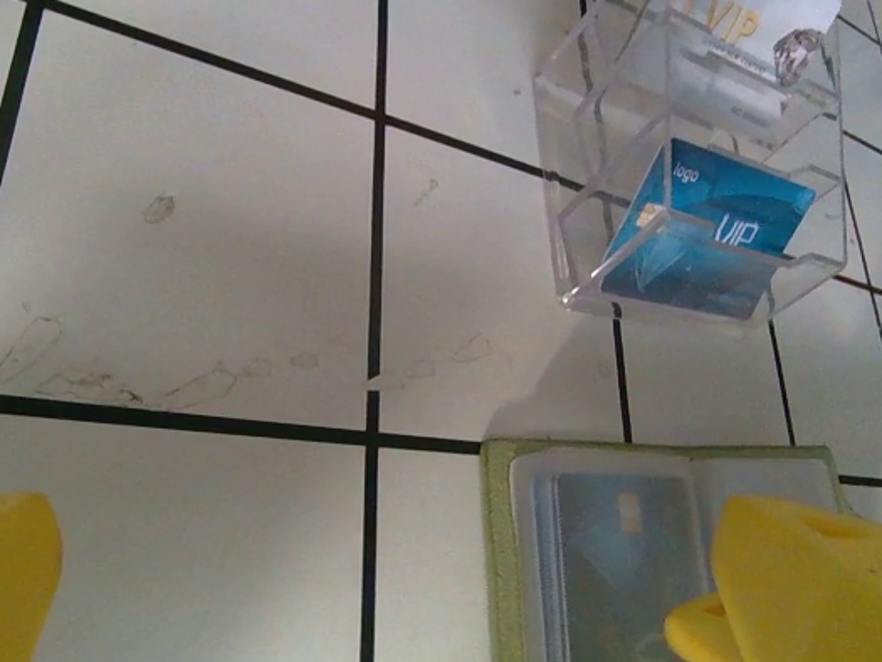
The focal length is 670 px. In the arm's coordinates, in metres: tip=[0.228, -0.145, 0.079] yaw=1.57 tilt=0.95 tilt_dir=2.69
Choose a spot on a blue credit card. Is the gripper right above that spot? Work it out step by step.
Blue credit card: at (750, 207)
Spot straight below the gripper: (219, 528)
Offset right in the image ≈ 0.173 m
Offset up in the image ≈ 0.108 m
Image right, in the arm's axes = (cos(yaw), sin(yaw)) = (cos(1.57), sin(1.57)) = (0.001, 1.000)
Image up, in the arm's axes = (-sin(yaw), cos(yaw)) = (-1.000, 0.001)
Move = offset right × image right + offset up × image up = 0.173 × (0.001, 1.000) + 0.108 × (-1.000, 0.001) = (-0.108, 0.173) m
Target = tip + move = (0.228, -0.145) + (-0.108, 0.173) = (0.120, 0.028) m
Distance to move = √((-0.108)² + 0.173²) = 0.204 m
Lined up (within 0.02 m)? 0.204 ≥ 0.02, so no
